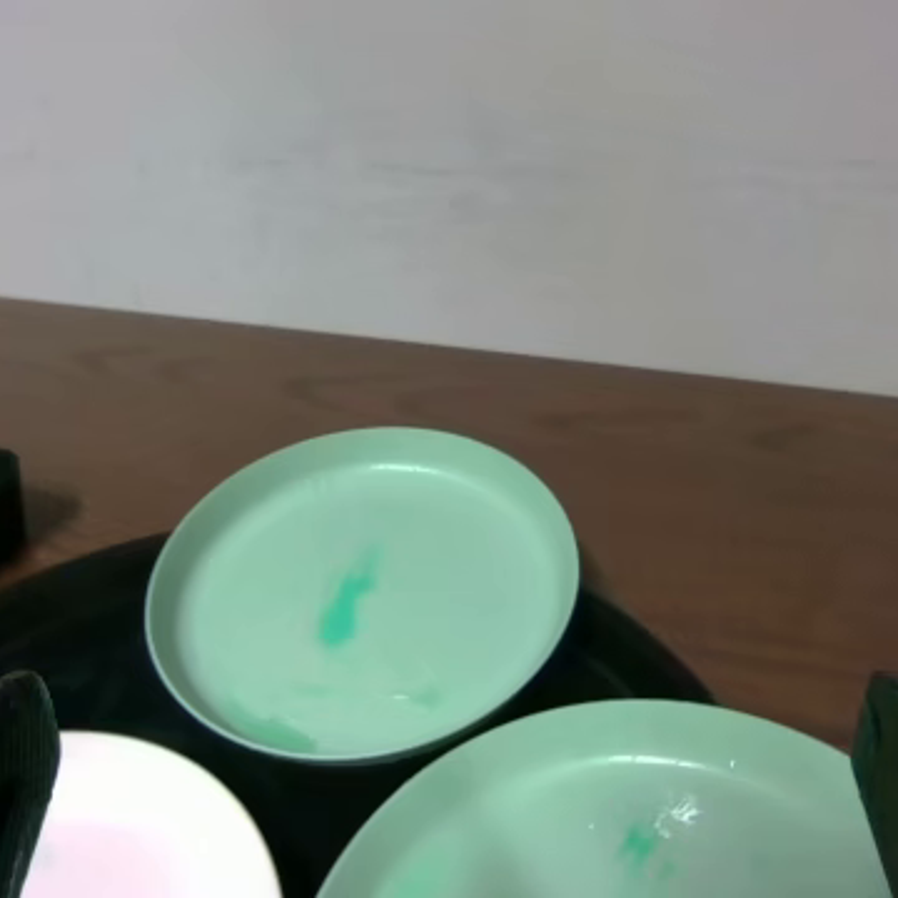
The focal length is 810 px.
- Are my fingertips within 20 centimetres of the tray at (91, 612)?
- No
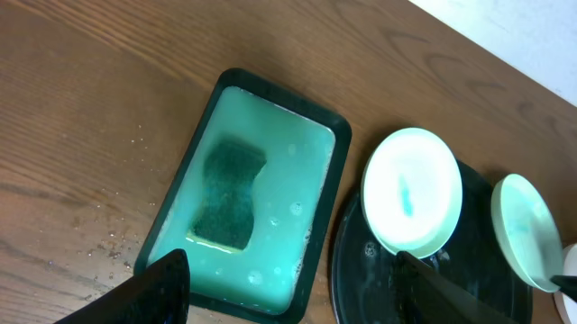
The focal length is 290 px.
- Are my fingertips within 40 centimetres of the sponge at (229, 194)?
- Yes
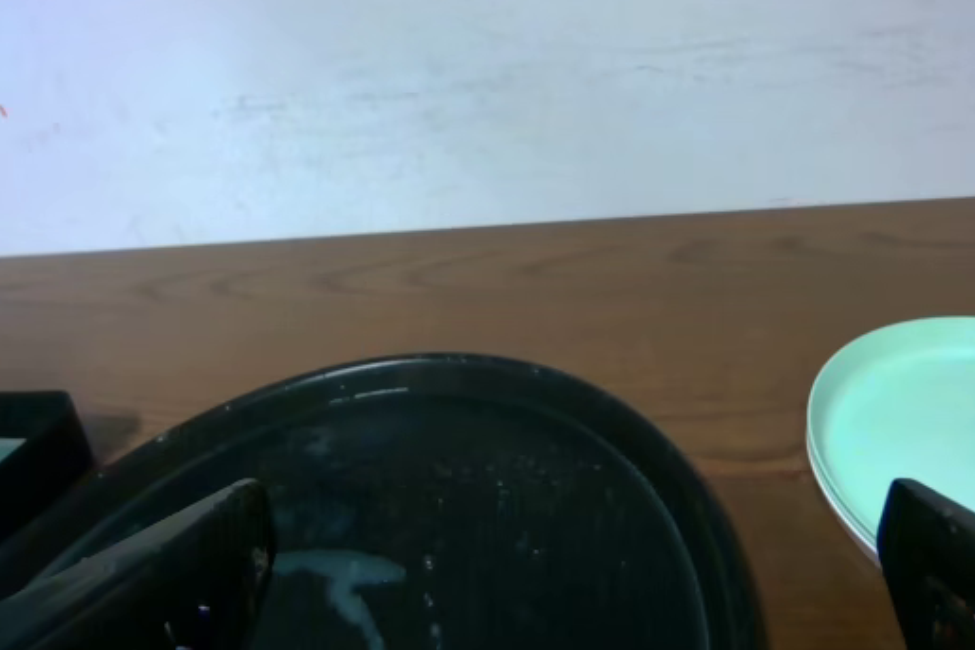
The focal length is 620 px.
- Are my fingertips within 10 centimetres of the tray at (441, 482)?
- No
